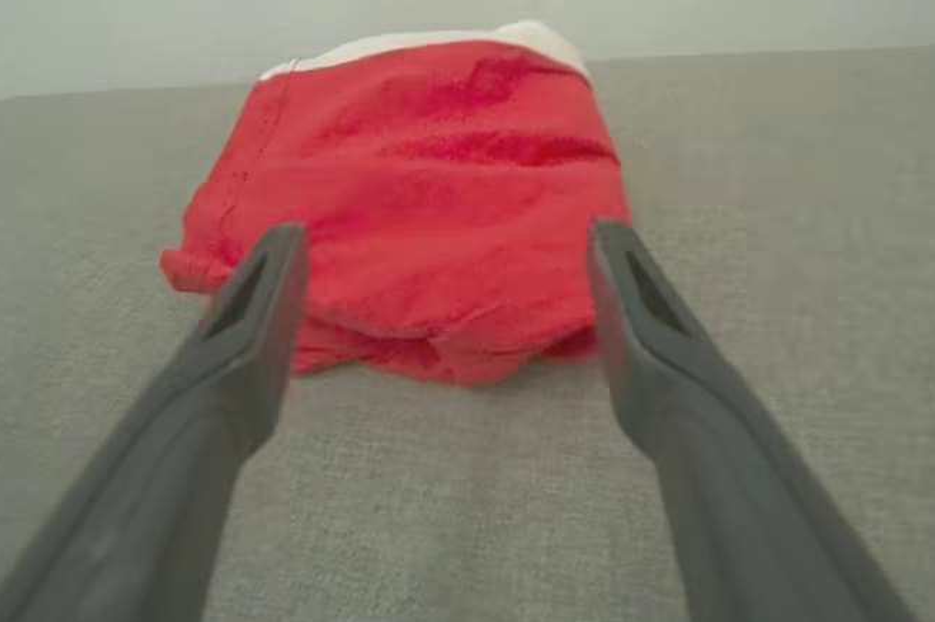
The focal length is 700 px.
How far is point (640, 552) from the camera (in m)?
0.176
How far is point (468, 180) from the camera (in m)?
0.237
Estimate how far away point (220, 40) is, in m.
0.688
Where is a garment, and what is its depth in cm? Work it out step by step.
Pixel: (418, 144)
Opposite edges: (184, 235), (623, 191)
Apparent size = √((623 - 184)² + (235 - 191)²) = 441 px
Real size ≈ 15.9 cm
Distance = focal length × real size / apparent size = 700 × 15.9 / 441 = 25.2 cm
